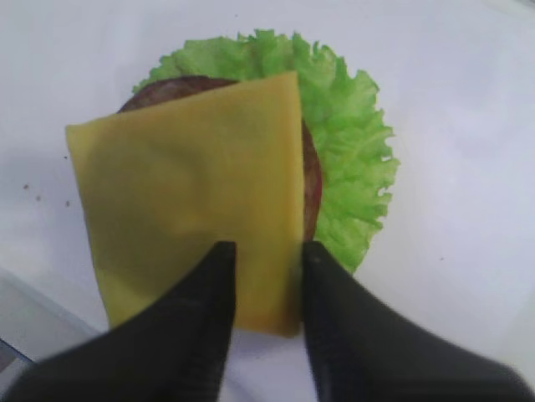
Find: distance between gripper tips and the cheese slice.
(A) 134 millimetres
(B) 22 millimetres
(C) 41 millimetres
(D) 74 millimetres
(C) 41 millimetres
how far the patty from gripper fingers
(A) 207 millimetres
(B) 337 millimetres
(C) 127 millimetres
(D) 78 millimetres
(D) 78 millimetres
